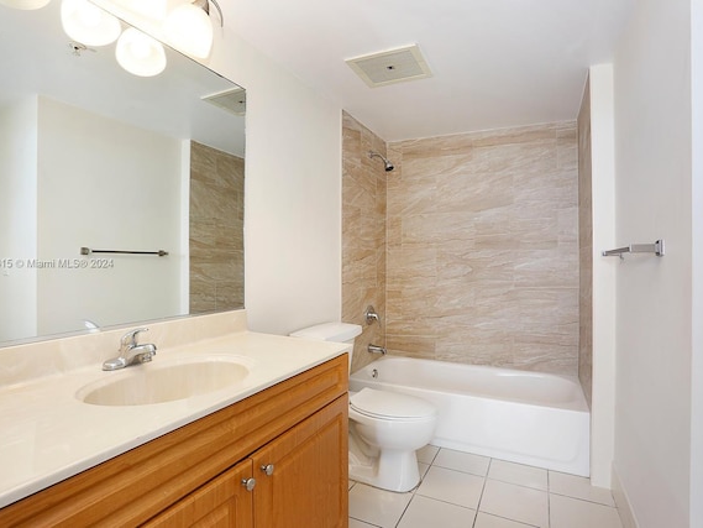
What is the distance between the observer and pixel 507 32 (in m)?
1.70

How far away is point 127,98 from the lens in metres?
1.31

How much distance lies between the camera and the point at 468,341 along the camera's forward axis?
3033 millimetres

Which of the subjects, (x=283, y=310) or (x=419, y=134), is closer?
(x=283, y=310)

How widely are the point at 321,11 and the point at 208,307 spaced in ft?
4.25

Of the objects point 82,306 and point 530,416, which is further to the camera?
point 530,416

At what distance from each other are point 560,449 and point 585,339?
66cm

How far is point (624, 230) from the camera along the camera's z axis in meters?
1.74

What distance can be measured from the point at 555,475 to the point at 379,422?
3.53 ft

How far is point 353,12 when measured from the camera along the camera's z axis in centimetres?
157

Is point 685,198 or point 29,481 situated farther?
point 685,198

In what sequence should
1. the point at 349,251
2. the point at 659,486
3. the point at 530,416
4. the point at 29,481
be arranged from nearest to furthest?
the point at 29,481 < the point at 659,486 < the point at 530,416 < the point at 349,251

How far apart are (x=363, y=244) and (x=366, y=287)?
334mm

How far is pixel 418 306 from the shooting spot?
321 cm

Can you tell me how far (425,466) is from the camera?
2.17 m

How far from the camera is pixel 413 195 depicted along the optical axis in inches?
127

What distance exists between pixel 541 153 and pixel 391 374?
2035 mm

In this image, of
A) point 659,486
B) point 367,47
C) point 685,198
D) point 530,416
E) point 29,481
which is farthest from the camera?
point 530,416

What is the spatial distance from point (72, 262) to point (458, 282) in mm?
2573

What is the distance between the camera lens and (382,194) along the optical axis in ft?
10.7

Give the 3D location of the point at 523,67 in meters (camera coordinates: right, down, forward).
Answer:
(0.91, -1.04, 2.02)

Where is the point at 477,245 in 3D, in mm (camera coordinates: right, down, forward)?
(1000, -147, 3021)

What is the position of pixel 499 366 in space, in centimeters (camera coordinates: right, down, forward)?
(114, 79, 293)
